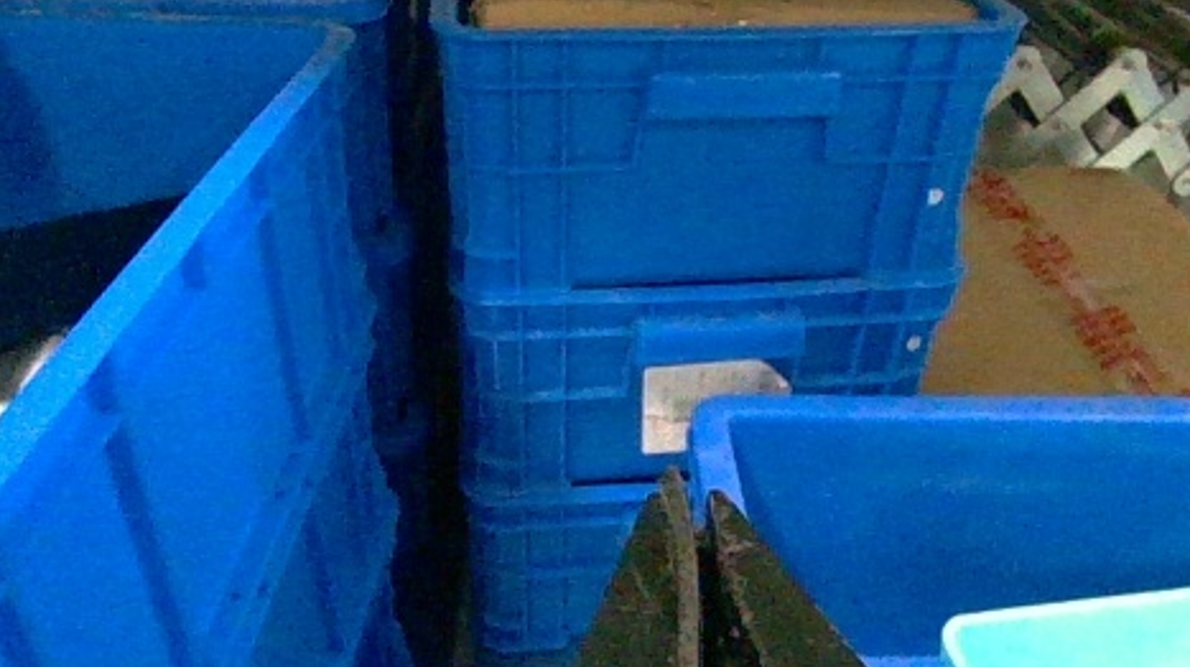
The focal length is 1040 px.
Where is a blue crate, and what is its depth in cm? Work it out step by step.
Position in the image: (617, 154)
Edges: (444, 87), (989, 91)
Apparent span = sqrt((989 - 444)^2 + (91 - 87)^2) = 545 px
Physical span ≈ 30.2 cm
Depth = focal length * physical span / apparent span = 1040 * 30.2 / 545 = 57.6 cm
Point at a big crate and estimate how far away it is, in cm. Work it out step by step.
Position in the image: (584, 383)
Edges: (464, 395), (922, 375)
Apparent span = sqrt((922 - 464)^2 + (395 - 375)^2) = 458 px
Physical span ≈ 29.6 cm
Depth = focal length * physical span / apparent span = 1040 * 29.6 / 458 = 67.2 cm
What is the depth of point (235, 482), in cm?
40.2
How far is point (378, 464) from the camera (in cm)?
64.1
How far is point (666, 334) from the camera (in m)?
0.614
